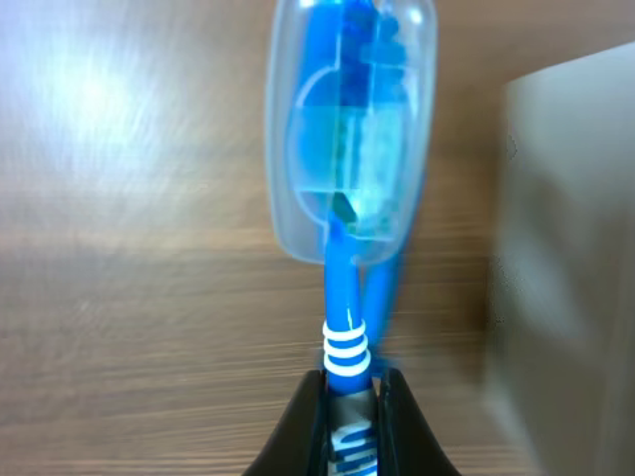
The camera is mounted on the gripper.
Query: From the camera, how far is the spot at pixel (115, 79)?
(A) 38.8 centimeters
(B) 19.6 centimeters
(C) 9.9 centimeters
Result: B
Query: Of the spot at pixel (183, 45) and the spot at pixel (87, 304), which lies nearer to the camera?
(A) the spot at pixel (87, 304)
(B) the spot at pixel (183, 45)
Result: B
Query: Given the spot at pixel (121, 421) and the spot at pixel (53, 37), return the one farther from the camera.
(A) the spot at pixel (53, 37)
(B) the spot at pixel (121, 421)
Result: B
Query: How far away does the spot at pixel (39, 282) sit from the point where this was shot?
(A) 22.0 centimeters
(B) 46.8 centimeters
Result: A
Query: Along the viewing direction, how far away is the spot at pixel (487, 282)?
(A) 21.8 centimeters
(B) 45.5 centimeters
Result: A
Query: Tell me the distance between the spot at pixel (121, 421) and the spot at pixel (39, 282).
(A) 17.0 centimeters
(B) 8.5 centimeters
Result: B
